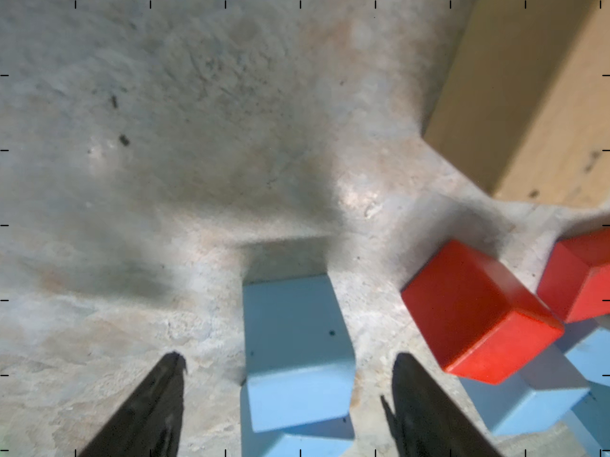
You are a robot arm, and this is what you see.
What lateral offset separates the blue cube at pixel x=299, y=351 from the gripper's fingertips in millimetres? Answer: Right by 3 mm
